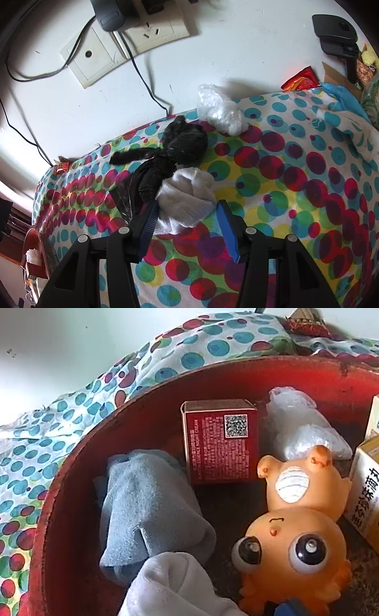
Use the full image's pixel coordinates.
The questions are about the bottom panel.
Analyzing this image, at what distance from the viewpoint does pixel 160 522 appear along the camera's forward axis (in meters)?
0.15

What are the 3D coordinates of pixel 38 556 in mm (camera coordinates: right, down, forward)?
(-71, 44, 143)

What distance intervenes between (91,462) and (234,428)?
0.300 ft

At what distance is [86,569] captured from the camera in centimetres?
17.6

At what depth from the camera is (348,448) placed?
0.19 metres

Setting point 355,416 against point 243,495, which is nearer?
point 243,495

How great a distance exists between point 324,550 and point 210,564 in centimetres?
7.1

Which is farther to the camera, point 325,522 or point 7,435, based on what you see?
point 7,435

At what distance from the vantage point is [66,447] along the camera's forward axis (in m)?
0.48

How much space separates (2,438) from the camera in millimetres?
573

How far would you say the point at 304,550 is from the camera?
4.98 inches

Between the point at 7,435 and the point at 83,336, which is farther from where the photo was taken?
the point at 7,435

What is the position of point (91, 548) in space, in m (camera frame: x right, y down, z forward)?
(-0.057, 0.051, 0.187)

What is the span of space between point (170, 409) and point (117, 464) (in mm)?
86

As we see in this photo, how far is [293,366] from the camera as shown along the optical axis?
0.923 feet

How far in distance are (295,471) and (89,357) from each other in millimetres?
474

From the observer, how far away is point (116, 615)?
15.7cm
